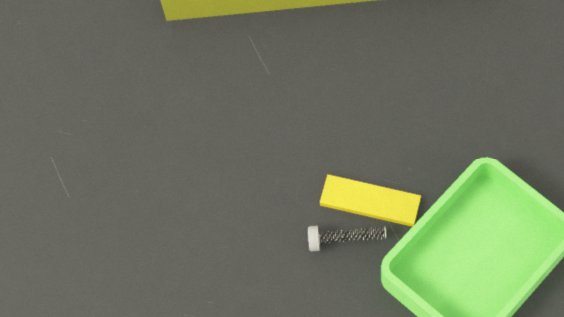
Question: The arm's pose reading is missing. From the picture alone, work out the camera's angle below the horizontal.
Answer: around 66°

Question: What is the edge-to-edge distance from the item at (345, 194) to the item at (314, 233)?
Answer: around 0.9cm

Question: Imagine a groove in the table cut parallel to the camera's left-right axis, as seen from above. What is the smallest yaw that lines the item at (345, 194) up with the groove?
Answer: around 15°

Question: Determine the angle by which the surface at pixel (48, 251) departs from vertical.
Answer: around 90°

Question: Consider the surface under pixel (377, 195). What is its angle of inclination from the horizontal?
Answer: around 0°

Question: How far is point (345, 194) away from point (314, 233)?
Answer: around 4.5cm

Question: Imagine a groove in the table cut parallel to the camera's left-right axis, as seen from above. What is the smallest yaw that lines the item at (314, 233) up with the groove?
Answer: around 3°

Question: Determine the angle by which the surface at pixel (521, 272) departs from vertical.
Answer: around 90°

